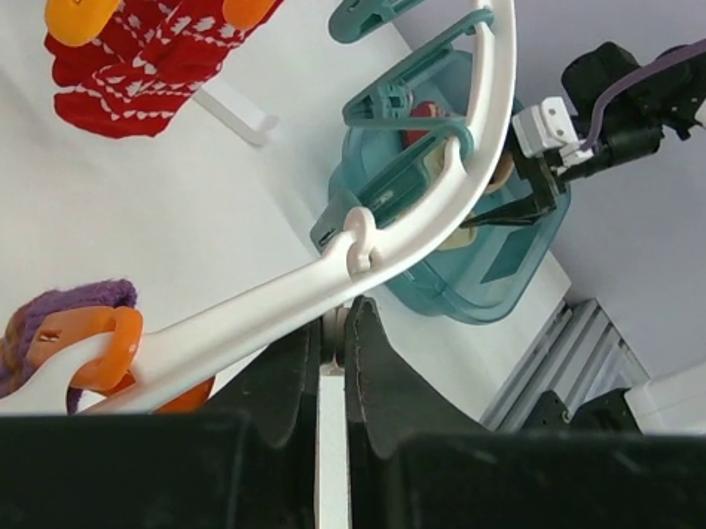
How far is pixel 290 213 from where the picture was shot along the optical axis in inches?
22.80

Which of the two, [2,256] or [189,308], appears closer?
[2,256]

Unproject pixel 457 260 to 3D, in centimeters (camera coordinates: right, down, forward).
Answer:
(12.4, -0.5, 70.4)

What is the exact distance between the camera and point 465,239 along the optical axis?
2.362 ft

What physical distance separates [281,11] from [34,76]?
12.80 inches

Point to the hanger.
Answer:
[250,309]

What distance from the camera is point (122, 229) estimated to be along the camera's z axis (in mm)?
463

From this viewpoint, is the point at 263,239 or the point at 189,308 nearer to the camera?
the point at 189,308

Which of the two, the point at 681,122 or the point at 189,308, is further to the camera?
the point at 681,122

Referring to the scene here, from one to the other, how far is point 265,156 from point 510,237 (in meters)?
0.336

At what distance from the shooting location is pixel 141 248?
46.8cm

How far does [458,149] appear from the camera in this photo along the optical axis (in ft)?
0.570

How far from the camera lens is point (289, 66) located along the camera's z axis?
661 mm

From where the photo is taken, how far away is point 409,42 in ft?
2.822

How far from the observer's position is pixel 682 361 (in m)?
0.841

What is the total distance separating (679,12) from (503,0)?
0.583 metres

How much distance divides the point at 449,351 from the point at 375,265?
53.0cm

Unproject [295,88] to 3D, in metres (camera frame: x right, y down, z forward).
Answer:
(-0.066, -0.201, 0.652)
